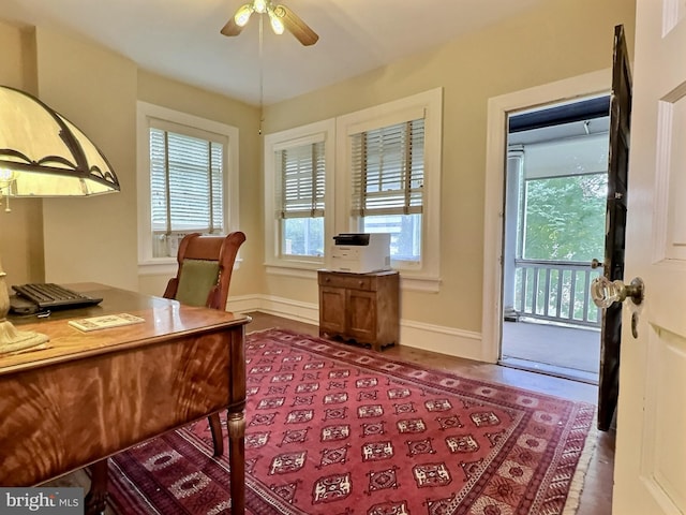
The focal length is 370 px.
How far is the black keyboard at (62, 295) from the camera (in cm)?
137.8
